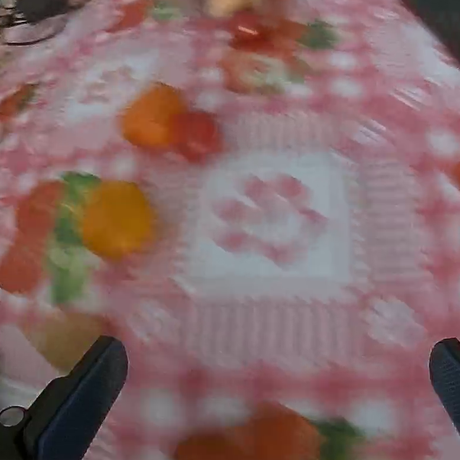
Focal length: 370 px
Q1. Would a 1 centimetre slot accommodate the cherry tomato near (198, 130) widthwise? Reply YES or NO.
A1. NO

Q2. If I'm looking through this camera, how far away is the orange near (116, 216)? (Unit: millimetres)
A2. 140 millimetres

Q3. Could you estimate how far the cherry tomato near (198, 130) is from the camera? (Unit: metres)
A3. 0.167 metres

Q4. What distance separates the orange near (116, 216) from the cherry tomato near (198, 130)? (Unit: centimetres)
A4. 5.8 centimetres

